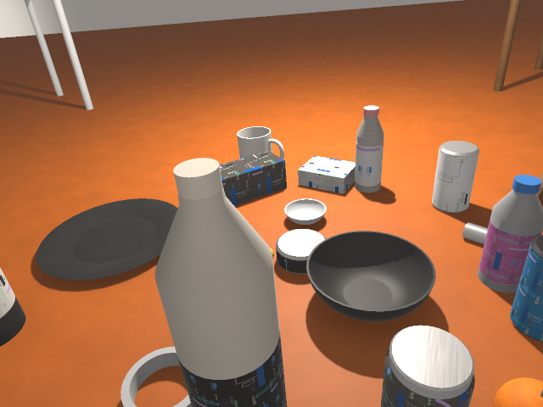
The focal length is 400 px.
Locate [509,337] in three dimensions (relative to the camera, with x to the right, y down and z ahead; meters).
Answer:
(0.297, 0.168, 0.499)

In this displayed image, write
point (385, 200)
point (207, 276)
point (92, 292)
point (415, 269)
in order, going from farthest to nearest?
point (385, 200) > point (92, 292) > point (415, 269) > point (207, 276)

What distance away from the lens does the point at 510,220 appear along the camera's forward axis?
517mm

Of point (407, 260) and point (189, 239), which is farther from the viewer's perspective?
point (407, 260)

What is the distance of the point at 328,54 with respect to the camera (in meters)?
2.224

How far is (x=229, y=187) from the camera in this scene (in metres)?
0.814

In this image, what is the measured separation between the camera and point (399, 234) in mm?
707

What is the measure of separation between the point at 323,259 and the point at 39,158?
974 mm

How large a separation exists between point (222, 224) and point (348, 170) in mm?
628

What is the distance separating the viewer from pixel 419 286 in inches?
21.88

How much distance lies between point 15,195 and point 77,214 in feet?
0.859

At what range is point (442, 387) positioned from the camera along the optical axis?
1.140ft

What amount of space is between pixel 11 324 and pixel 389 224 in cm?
62.1

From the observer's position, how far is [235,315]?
27.2cm

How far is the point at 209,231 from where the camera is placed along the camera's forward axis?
0.261 meters

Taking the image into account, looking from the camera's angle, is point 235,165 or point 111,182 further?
point 111,182

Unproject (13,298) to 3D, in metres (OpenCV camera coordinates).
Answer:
(-0.368, 0.136, 0.572)

